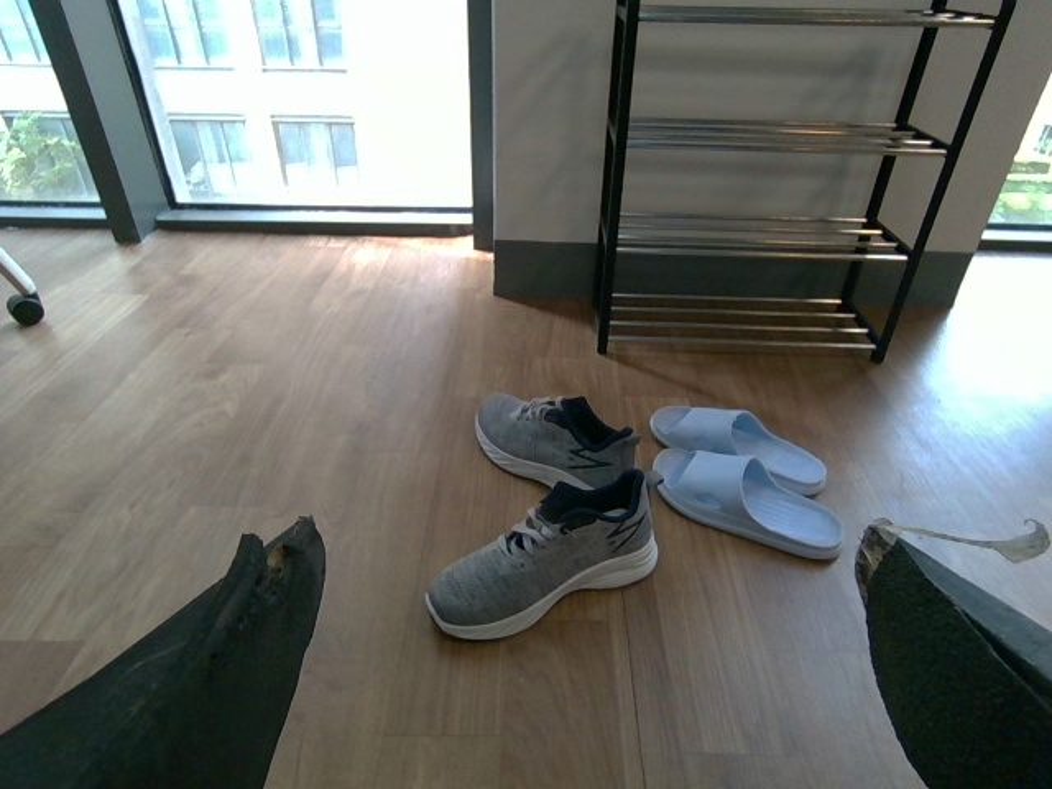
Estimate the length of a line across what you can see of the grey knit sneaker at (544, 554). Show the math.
True size ≈ 24.2 cm
Opposite edges: (428, 605), (650, 509)
Apparent size = √((650 - 428)² + (605 - 509)²) = 242 px
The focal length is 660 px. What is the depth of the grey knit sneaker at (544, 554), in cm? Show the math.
Depth = focal length · true size / apparent size = 660 · 24.2 / 242 = 66.0 cm
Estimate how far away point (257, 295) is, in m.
1.365
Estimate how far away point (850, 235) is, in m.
1.179
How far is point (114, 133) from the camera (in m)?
1.491
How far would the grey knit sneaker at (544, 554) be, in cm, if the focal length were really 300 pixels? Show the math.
Depth = focal length · true size / apparent size = 300 · 24.2 / 242 = 30.0 cm
